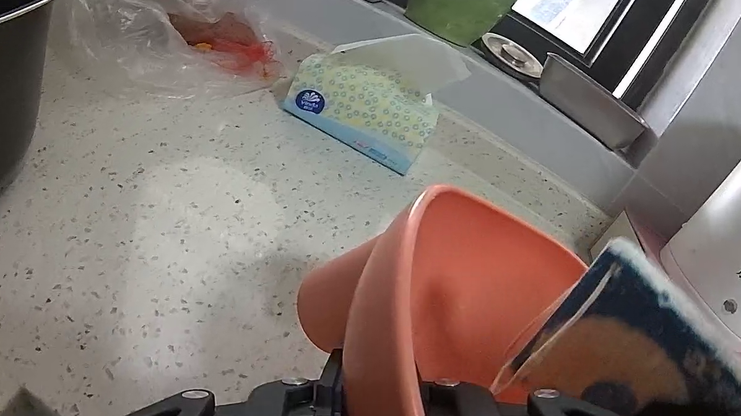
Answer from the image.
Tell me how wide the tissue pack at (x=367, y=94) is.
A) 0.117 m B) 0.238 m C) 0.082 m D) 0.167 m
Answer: A) 0.117 m
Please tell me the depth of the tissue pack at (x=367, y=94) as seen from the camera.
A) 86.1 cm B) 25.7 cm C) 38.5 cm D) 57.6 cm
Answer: C) 38.5 cm
